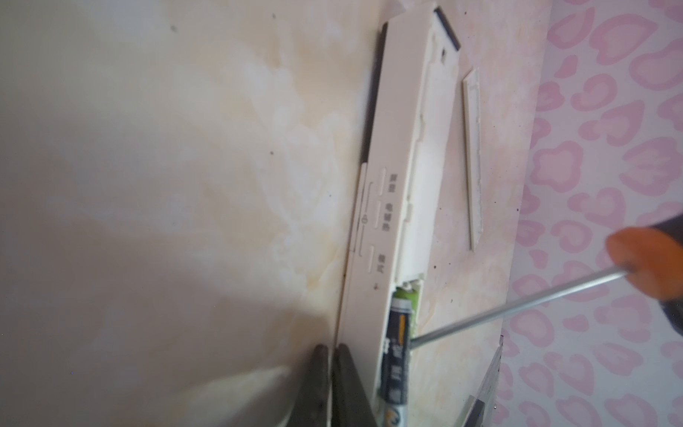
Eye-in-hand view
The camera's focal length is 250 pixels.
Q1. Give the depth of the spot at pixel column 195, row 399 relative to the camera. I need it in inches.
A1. Somewhere near 2.4 in.

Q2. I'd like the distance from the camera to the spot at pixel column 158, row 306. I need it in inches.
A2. Estimated at 2.1 in.

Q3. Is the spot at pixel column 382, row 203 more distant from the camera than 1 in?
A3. Yes.

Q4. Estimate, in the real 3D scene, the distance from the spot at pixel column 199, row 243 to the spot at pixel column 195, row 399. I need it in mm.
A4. Just about 38 mm.

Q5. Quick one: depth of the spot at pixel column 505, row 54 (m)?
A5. Close to 0.264 m.

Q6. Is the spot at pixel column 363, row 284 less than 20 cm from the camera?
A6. Yes.

